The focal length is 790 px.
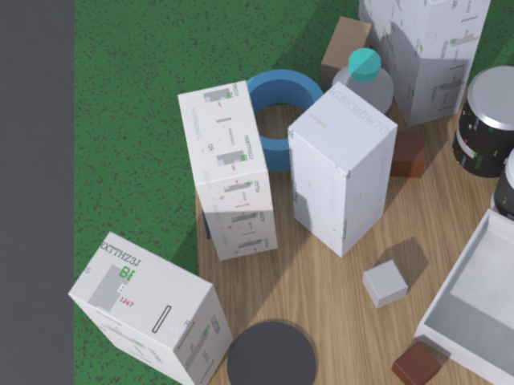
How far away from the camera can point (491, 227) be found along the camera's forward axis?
31.74 inches

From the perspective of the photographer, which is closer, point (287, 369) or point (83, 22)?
point (287, 369)

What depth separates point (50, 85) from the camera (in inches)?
74.88

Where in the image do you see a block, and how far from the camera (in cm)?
(385, 283), 76.9 cm

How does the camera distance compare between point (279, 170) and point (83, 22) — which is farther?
point (83, 22)

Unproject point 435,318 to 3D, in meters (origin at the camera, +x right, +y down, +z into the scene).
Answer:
(0.176, 0.125, 0.779)

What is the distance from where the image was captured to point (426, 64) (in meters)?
0.774

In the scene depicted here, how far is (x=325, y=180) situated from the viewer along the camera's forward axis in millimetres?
694

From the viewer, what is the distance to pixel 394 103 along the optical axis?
0.894 m

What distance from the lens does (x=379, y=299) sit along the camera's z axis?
2.507 feet

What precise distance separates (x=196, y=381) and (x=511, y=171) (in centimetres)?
35.5

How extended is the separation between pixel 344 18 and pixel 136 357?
433 millimetres

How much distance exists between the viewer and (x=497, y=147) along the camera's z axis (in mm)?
780

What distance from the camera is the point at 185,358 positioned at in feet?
2.171

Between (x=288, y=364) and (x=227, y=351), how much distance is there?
62 mm

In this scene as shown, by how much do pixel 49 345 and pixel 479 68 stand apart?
108.5 centimetres

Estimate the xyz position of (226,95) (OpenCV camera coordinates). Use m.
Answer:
(-0.027, -0.086, 0.702)

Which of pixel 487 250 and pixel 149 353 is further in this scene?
pixel 487 250
